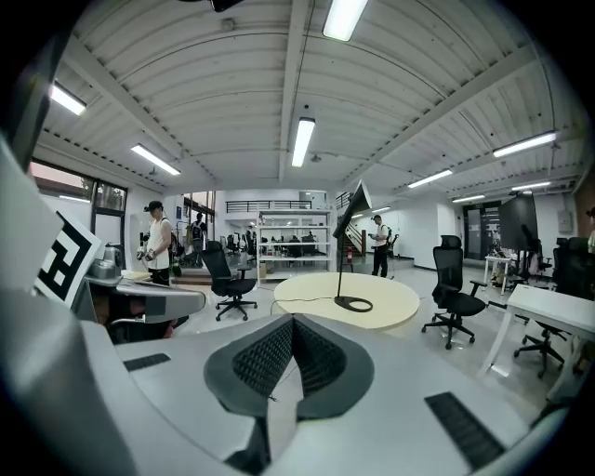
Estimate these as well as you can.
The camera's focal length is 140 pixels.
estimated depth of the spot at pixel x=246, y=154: 2.67 m
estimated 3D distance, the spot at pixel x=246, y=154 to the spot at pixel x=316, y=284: 2.99 m
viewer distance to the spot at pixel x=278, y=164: 3.14 m
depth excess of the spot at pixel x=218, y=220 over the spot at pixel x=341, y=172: 2.47 m
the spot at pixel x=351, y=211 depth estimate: 0.67 m
